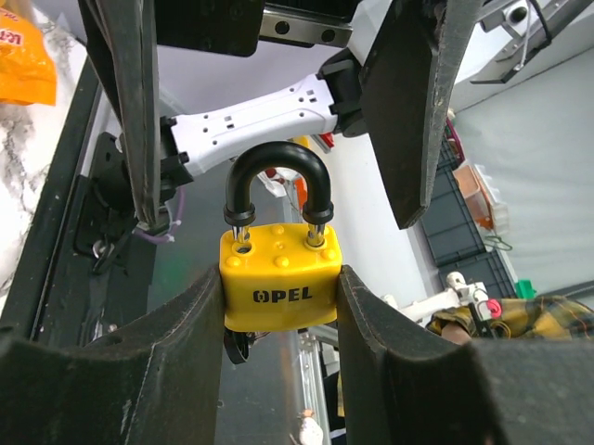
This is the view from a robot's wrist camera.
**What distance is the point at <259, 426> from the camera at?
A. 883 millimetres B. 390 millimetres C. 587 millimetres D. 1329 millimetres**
C

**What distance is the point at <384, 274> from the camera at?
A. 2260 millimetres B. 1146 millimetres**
A

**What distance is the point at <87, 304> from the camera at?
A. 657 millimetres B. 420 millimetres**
B

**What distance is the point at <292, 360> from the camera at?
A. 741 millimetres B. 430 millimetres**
A

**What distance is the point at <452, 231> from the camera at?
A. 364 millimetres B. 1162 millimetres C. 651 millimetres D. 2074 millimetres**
D

